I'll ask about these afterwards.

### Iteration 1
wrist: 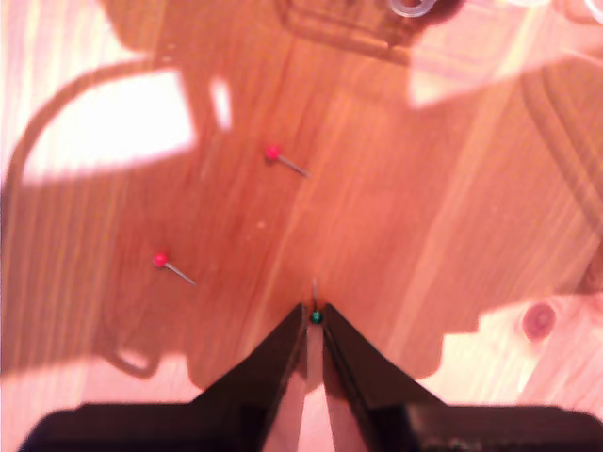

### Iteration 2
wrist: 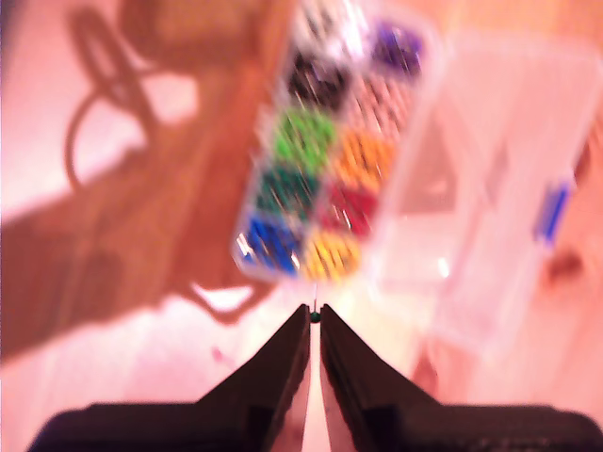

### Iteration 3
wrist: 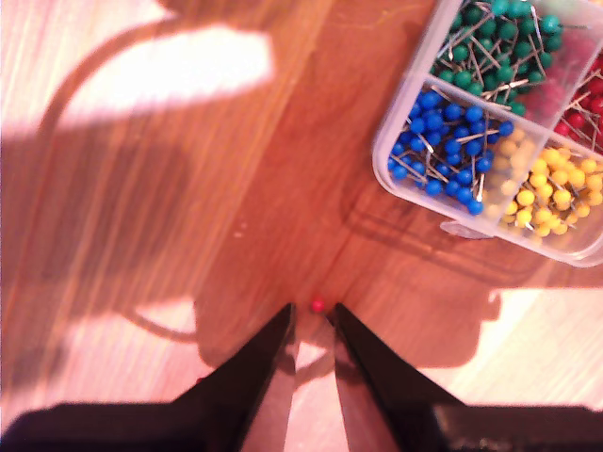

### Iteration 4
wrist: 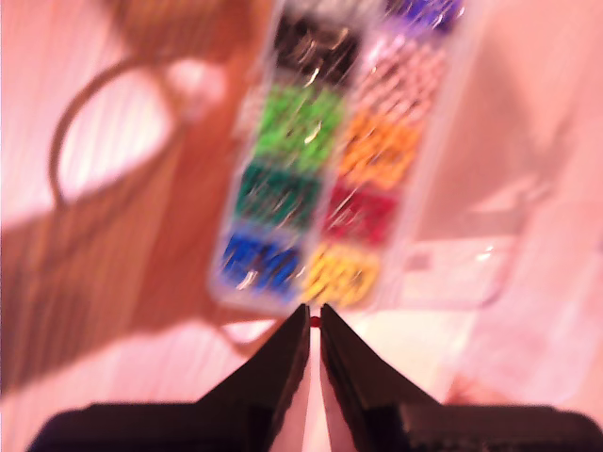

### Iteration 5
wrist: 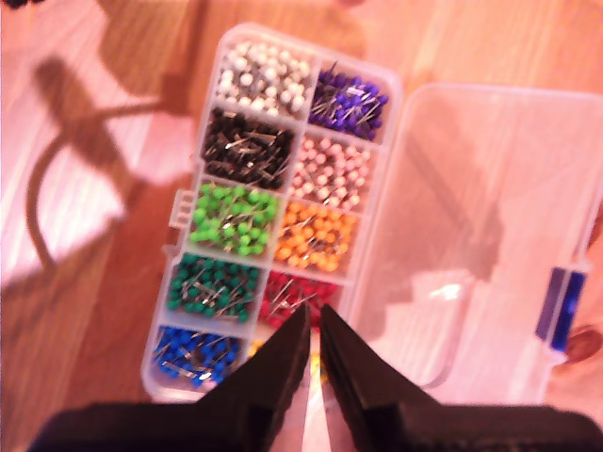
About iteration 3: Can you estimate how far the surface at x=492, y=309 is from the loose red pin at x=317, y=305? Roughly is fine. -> Just about 0.05 meters.
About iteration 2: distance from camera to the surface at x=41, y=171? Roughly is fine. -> 0.18 meters, roughly.
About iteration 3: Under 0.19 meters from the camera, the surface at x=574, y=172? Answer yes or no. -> yes
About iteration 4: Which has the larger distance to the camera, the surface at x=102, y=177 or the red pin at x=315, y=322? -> The farther one is the surface at x=102, y=177.
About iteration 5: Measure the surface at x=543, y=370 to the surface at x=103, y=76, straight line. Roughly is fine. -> Somewhere around 0.22 meters.
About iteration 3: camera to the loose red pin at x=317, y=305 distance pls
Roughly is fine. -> 0.13 meters.
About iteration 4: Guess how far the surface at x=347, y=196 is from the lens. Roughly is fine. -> I'd say 0.16 meters.
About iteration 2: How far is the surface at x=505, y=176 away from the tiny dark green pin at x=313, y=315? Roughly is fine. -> Close to 0.16 meters.
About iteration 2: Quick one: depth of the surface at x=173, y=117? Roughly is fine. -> It's roughly 0.19 meters from the lens.
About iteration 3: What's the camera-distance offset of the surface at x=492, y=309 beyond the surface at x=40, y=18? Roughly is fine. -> Just about 0.03 meters.
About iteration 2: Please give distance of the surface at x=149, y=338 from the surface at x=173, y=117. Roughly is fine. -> Around 0.10 meters.
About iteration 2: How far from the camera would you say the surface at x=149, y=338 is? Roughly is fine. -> 0.20 meters, roughly.
